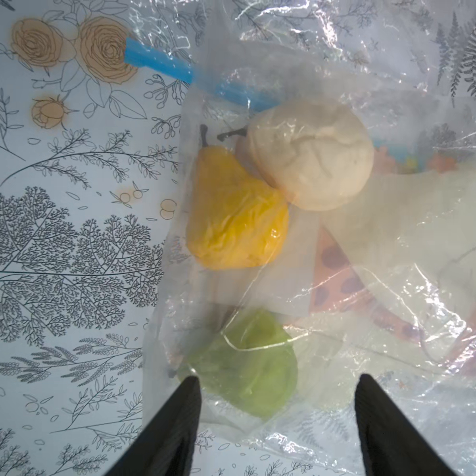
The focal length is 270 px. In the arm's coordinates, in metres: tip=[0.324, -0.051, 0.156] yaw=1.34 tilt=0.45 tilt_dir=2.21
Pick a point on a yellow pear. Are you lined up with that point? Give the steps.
Yellow pear: pixel (235, 214)
Spot straight below the gripper: (225, 277)
Offset right in the picture ≈ 0.001 m
Offset up in the picture ≈ 0.054 m
Picture right, in the arm's axes = (cos(yaw), sin(yaw)) = (cos(1.34), sin(1.34)) = (0.229, 0.973)
Picture up, in the arm's axes = (-sin(yaw), cos(yaw)) = (-0.973, 0.229)
Move = offset right × picture right + offset up × picture up = 0.001 × (0.229, 0.973) + 0.054 × (-0.973, 0.229) = (-0.052, 0.013) m
New position = tip + move = (0.324, -0.051) + (-0.052, 0.013) = (0.272, -0.038) m
Distance to move = √((-0.052)² + 0.013²) = 0.054 m
Lined up (within 0.02 m)? 0.054 ≥ 0.02, so no
